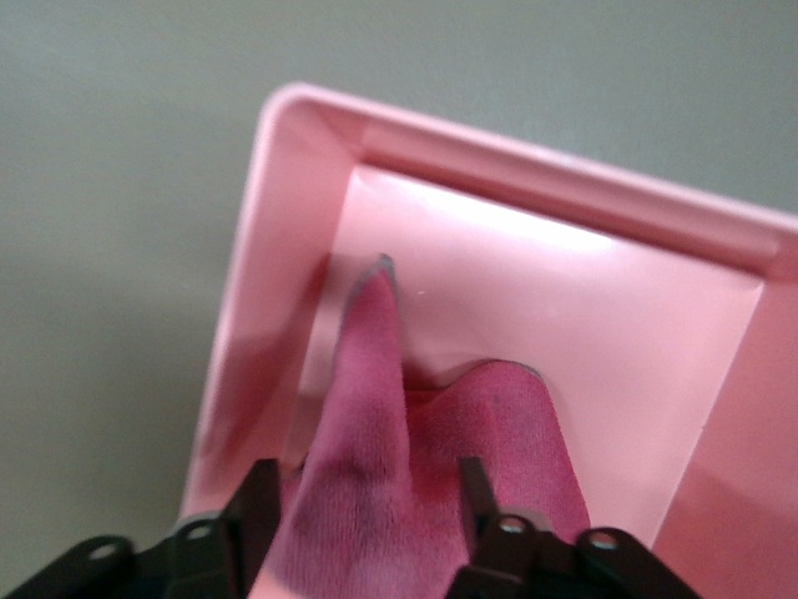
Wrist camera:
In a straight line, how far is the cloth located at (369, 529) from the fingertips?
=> roughly 1.6 cm
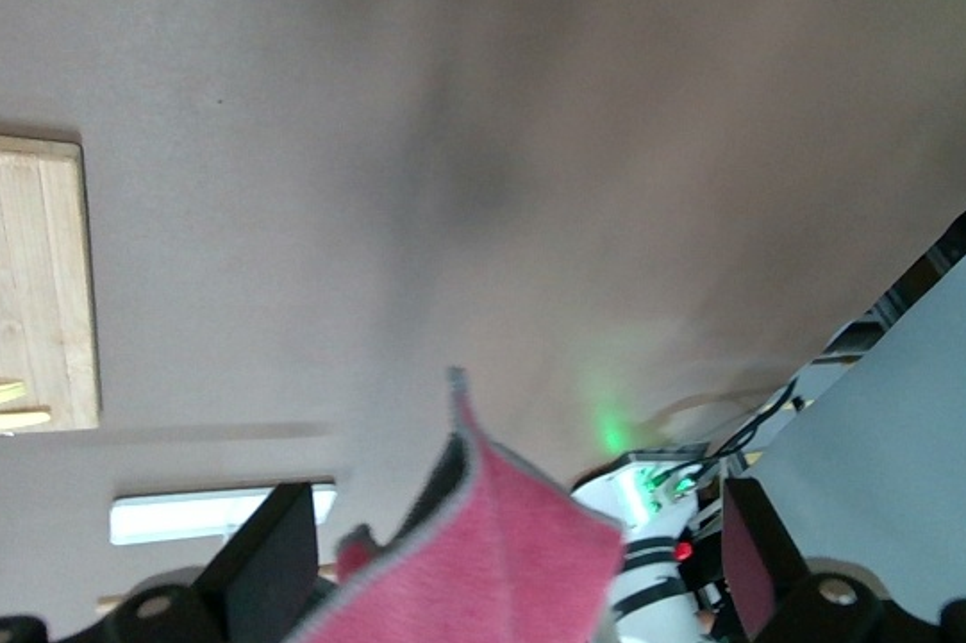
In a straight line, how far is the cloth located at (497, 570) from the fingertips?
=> roughly 9.8 cm
